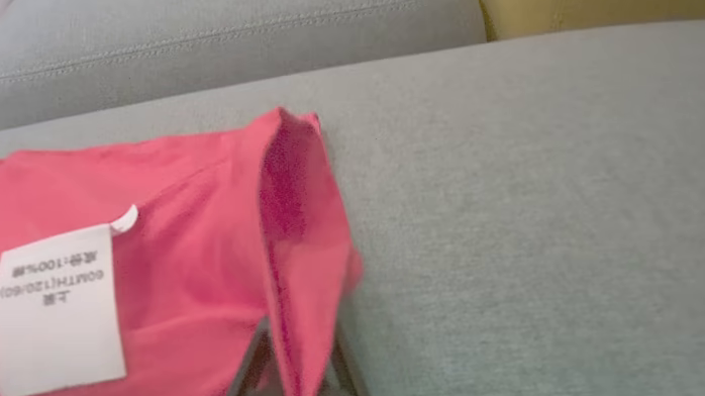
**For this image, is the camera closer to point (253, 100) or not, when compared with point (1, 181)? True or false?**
False.

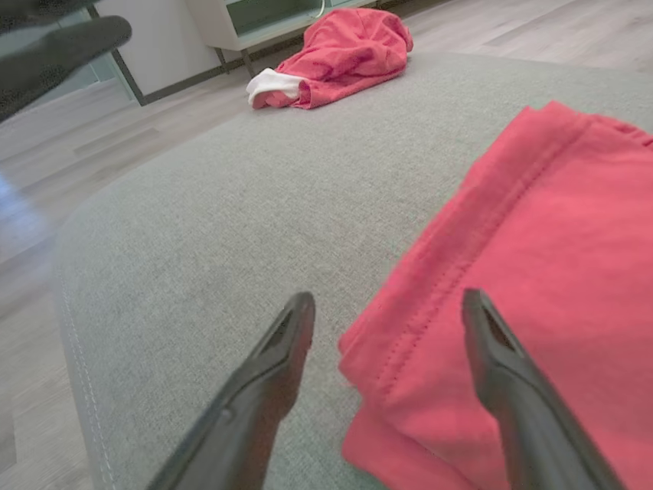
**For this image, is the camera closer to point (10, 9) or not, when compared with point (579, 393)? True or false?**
False.

